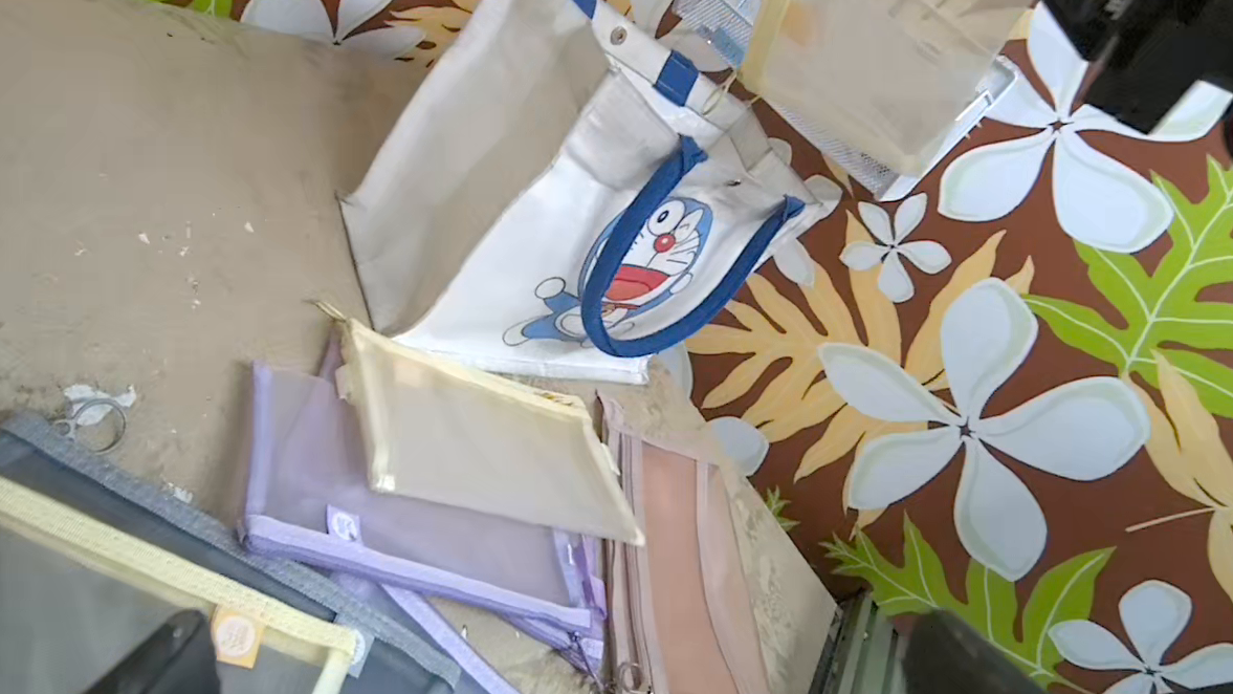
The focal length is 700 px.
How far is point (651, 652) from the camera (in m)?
0.444
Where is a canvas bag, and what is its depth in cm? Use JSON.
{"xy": [572, 203], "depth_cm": 45.6}
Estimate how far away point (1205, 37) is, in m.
0.248
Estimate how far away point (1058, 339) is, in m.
0.638
